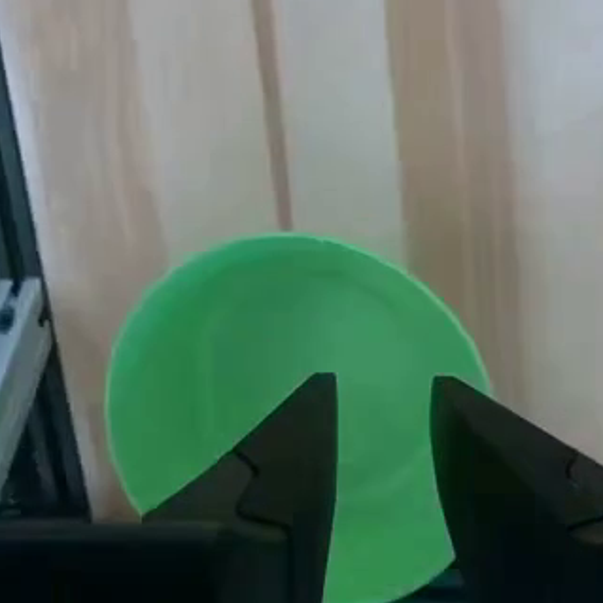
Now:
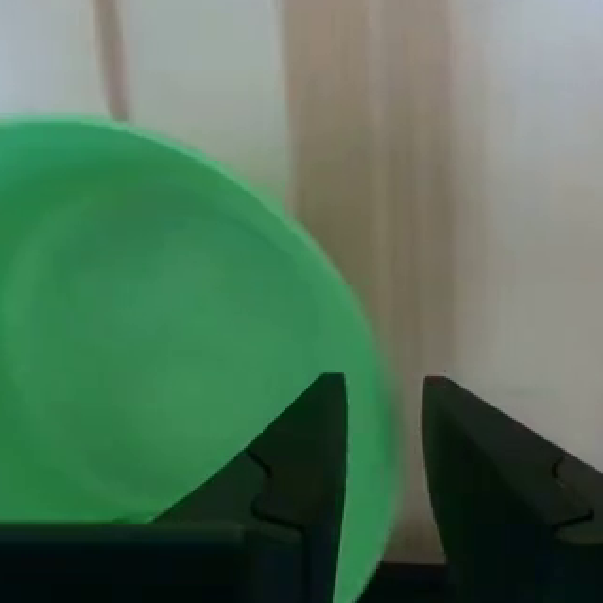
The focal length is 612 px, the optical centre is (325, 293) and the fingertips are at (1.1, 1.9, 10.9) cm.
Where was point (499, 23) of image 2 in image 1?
[546, 153]
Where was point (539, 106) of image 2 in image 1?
[575, 205]
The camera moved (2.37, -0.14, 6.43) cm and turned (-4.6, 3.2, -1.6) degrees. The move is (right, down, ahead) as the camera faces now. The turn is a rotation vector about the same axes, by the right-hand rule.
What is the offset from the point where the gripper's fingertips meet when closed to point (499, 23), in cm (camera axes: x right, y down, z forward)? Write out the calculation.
Same point in image 1: (546, 153)
Lens distortion: small
With the camera's turn undone = (546, 153) rotated by (4.6, -3.2, 1.6) degrees = (517, 109)
Shift in y = 109 - 23 = 86 px
Pixels from centre = 109 - 293 = -184 px
Depth = (focal length × move down - pixels from centre × move ahead) / shift = (612 × (-0.14) - (-184) × 6.43) / 86 = (-85.68 - (-1183.12)) / 86 = 1097.44 / 86 = 12.8 cm
Right of the camera = (x - centre x) × depth / focal length = (499 - 325) × 12.8 / 612 = 3.6 cm
Down from the camera = (y - centre y) × depth / focal length = (23 - 293) × 12.8 / 612 = -5.6 cm
From the fingertips = (right, down, depth) - fingertips = (3.6, -5.6, 12.8) - (1.1, 1.9, 10.9) = (2.5, -7.5, 1.9) cm
Is that point where the fingertips would close? no
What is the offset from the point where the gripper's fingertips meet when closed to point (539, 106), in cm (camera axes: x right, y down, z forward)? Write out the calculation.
Same point in image 1: (575, 205)
Lens distortion: small
With the camera's turn undone = (575, 205) rotated by (4.6, -3.2, 1.6) degrees = (542, 163)
Shift in y = 163 - 106 = 57 px
Pixels from centre = 163 - 293 = -130 px
Depth = (focal length × move down - pixels from centre × move ahead) / shift = (612 × (-0.14) - (-130) × 6.43) / 57 = (-85.68 - (-835.9)) / 57 = 750.22 / 57 = 13.2 cm
Right of the camera = (x - centre x) × depth / focal length = (539 - 325) × 13.2 / 612 = 4.6 cm
Down from the camera = (y - centre y) × depth / focal length = (106 - 293) × 13.2 / 612 = -4.0 cm
From the fingertips = (right, down, depth) - fingertips = (4.6, -4.0, 13.2) - (1.1, 1.9, 10.9) = (3.5, -5.9, 2.3) cm
Is that point where the fingertips would close? no
